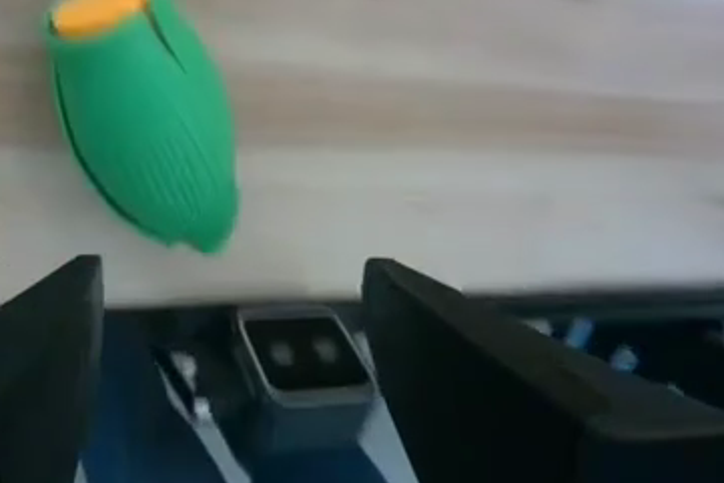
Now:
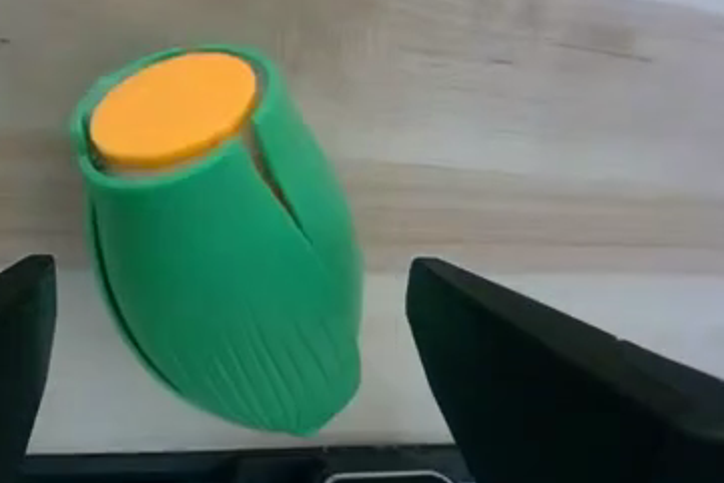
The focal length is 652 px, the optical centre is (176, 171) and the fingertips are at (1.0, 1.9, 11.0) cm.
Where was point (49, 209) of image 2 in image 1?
[24, 102]
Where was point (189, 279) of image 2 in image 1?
[117, 106]
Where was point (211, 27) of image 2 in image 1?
out of view
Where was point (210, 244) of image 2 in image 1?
[127, 80]
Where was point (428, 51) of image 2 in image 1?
out of view
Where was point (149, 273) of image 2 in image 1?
[93, 105]
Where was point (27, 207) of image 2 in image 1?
[9, 101]
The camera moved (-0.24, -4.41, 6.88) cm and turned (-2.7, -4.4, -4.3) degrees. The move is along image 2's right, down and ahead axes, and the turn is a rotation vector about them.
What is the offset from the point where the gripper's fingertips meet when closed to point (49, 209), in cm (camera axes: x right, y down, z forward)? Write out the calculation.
Match in image 1: (24, 102)
Lens distortion: small
Corrected for the turn = (24, 102) rotated by (2.7, 4.4, 4.3) degrees = (82, 63)
Disparity in y = 63 - 209 = -146 px
Pixels from centre = 63 - 171 = -108 px
Depth = (focal length * move down - pixels from centre * move ahead) / disparity = (652 * (-4.41) - (-108) * 6.88) / (-146) = (-2875.32 - (-743.04)) / (-146) = -2132.28 / (-146) = 14.6 cm
Right of the camera = (x - centre x) * depth / focal length = (49 - 176) * 14.6 / 652 = -2.8 cm
Down from the camera = (y - centre y) * depth / focal length = (209 - 171) * 14.6 / 652 = 0.9 cm
From the fingertips = (right, down, depth) - fingertips = (-2.8, 0.9, 14.6) - (1.0, 1.9, 11.0) = (-3.8, -1.0, 3.6) cm
Would closing now pinch that exact spot? no
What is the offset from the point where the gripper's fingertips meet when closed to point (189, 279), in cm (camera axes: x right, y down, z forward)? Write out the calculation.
Match in image 1: (117, 106)
Lens distortion: small
Corrected for the turn = (117, 106) rotated by (2.7, 4.4, 4.3) degrees = (173, 73)
Disparity in y = 73 - 279 = -206 px
Pixels from centre = 73 - 171 = -98 px
Depth = (focal length * move down - pixels from centre * move ahead) / disparity = (652 * (-4.41) - (-98) * 6.88) / (-206) = (-2875.32 - (-674.24)) / (-206) = -2201.08 / (-206) = 10.7 cm
Right of the camera = (x - centre x) * depth / focal length = (189 - 176) * 10.7 / 652 = 0.2 cm
Down from the camera = (y - centre y) * depth / focal length = (279 - 171) * 10.7 / 652 = 1.8 cm
From the fingertips = (right, down, depth) - fingertips = (0.2, 1.8, 10.7) - (1.0, 1.9, 11.0) = (-0.8, -0.1, -0.3) cm
Would closing now pinch that exact spot? yes
